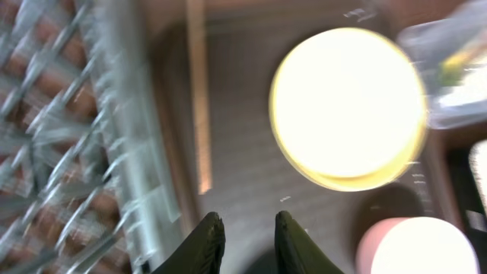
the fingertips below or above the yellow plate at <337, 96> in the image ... Below.
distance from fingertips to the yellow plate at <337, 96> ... 245 millimetres.
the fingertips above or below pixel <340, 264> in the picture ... Above.
